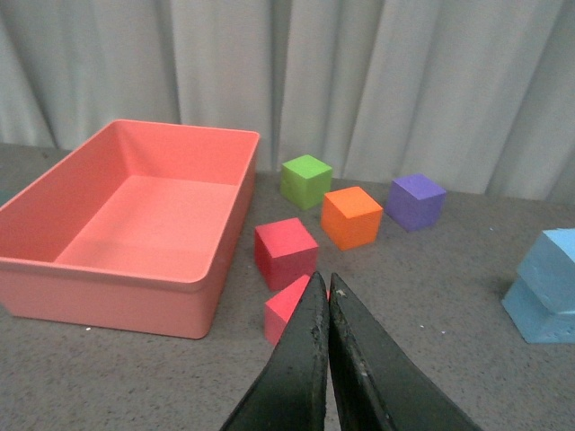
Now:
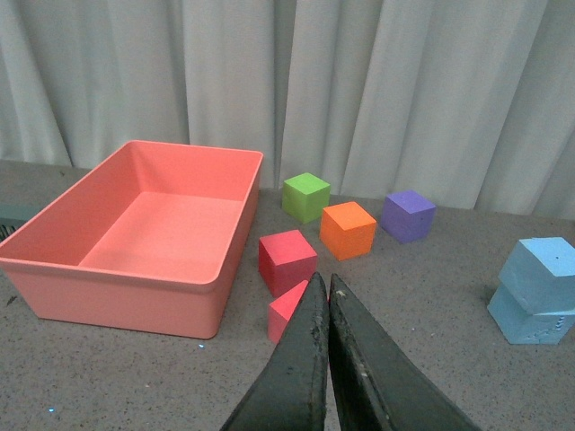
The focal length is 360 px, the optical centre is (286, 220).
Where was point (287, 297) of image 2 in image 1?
[285, 294]
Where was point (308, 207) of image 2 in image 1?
[308, 192]
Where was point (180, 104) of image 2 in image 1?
[169, 80]
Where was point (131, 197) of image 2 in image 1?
[118, 181]
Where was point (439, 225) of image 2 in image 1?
[448, 212]
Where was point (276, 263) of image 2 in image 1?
[273, 256]
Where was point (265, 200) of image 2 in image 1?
[262, 184]
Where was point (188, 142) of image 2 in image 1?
[178, 120]
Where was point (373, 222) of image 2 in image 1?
[378, 209]
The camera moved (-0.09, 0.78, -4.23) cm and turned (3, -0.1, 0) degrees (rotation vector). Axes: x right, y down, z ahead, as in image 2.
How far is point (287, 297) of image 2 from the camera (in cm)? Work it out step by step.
In image 1: (285, 294)
Lens distortion: small
With the camera's turn undone = (285, 294) rotated by (-3, 0.1, 0) degrees = (286, 314)
Parallax in y = 314 - 297 = 17 px
Pixels from centre = 314 - 220 = 94 px
Depth = (focal length × move down - pixels from centre × move ahead) / parallax = (360 × 0.78 - 94 × (-4.23)) / 17 = (280.8 - (-397.62)) / 17 = 678.42 / 17 = 39.9 cm
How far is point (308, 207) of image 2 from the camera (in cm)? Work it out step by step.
In image 1: (308, 192)
Lens distortion: small
With the camera's turn undone = (308, 192) rotated by (-3, 0.1, 0) degrees = (309, 211)
Parallax in y = 211 - 207 = 4 px, too small to triangulate
Estimated depth ≈ 61.9 cm
